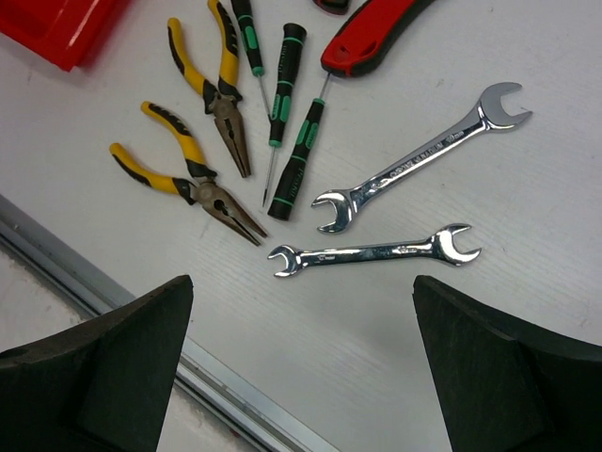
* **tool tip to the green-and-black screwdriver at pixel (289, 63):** 20.8 centimetres
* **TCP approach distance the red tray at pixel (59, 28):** 25.4 centimetres
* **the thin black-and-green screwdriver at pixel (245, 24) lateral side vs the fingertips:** left
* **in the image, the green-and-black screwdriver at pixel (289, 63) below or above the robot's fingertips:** above
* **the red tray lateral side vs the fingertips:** left
